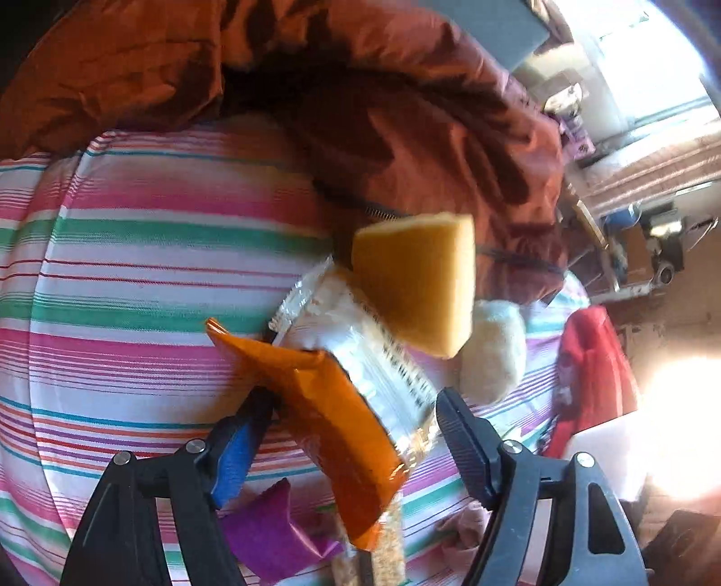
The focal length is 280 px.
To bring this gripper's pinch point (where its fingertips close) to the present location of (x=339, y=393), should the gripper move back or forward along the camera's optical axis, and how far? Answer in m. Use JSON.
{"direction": "back", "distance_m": 0.040}

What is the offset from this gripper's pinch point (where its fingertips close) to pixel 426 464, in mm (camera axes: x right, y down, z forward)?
(52, 73, 41)

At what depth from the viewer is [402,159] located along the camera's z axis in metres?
0.129

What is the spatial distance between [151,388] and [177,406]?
15 mm

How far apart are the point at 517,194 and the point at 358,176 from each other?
0.369 feet

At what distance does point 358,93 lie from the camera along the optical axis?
0.383 ft

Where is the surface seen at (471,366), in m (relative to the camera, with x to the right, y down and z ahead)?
(0.082, 0.038, 0.181)

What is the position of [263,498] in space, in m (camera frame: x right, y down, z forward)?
(-0.045, 0.092, 0.108)

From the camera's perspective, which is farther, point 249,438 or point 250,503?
point 250,503

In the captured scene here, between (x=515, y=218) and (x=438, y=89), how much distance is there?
0.111 m

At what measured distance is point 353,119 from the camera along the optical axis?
123 mm

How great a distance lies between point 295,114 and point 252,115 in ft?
0.113

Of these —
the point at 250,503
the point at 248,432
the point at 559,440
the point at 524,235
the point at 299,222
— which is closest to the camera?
the point at 248,432

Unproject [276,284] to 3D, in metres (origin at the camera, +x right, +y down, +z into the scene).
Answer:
(-0.041, -0.015, 0.139)

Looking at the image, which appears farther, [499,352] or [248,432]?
[499,352]

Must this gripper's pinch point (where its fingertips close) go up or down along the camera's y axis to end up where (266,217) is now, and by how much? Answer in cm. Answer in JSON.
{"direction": "up", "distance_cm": 8.7}

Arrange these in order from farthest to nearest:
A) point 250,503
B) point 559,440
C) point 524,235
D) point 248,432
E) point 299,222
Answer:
point 559,440
point 524,235
point 299,222
point 250,503
point 248,432

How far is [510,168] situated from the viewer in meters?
0.140

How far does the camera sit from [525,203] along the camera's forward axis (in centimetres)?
16.0

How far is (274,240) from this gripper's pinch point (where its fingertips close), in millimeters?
85

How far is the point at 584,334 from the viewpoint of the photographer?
0.953 ft

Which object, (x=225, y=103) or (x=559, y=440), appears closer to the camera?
(x=225, y=103)

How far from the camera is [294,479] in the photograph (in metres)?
0.126

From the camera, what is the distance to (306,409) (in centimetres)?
9.2

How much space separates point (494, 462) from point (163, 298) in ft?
0.481

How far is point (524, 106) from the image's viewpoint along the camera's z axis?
0.411ft

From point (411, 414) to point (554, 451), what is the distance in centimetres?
29.6
